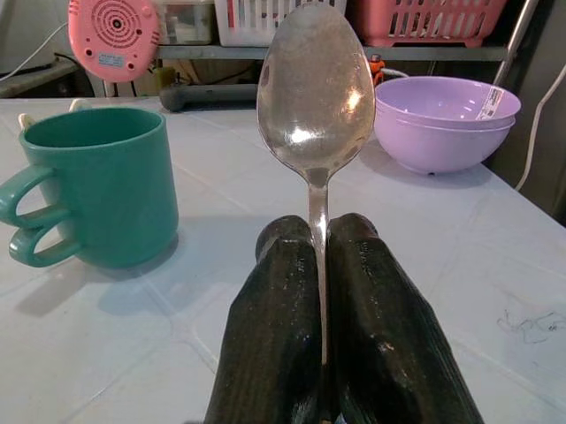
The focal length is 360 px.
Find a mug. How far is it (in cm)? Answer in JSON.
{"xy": [101, 170], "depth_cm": 18.8}
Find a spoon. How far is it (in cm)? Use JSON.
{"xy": [315, 92], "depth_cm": 12.0}
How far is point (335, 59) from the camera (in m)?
0.12
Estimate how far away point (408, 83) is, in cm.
41.8
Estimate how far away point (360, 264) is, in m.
0.07
